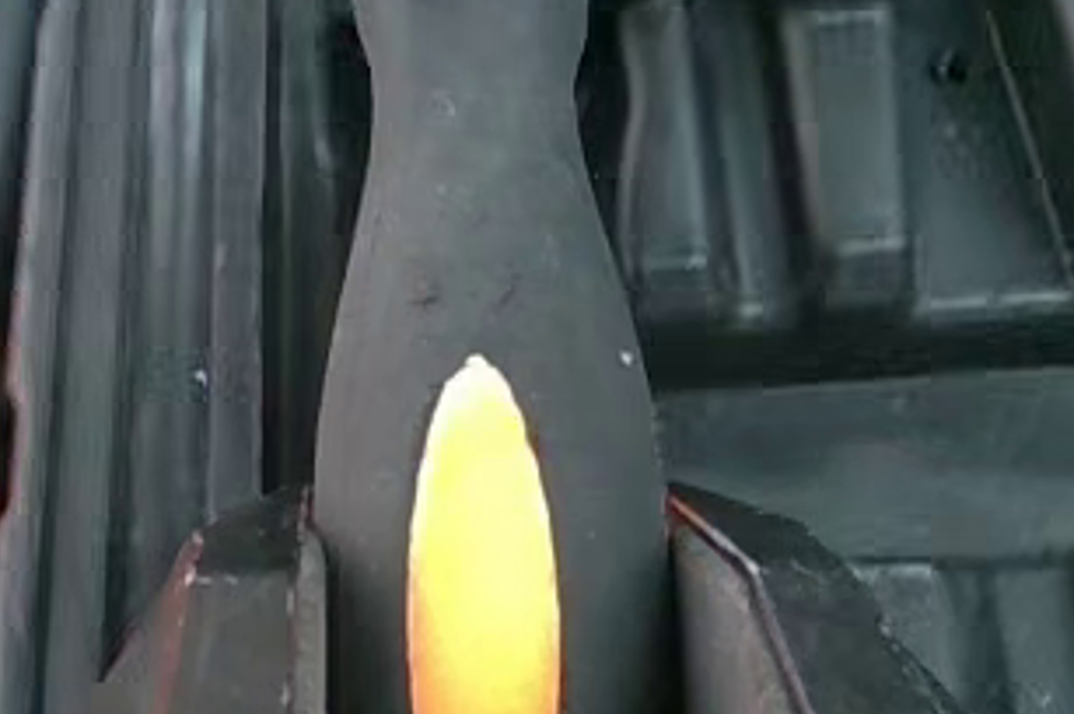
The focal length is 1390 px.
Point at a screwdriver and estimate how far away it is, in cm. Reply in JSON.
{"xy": [481, 498], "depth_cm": 7.7}
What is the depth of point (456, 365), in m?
0.08
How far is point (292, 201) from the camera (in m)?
0.11
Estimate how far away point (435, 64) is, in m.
0.09
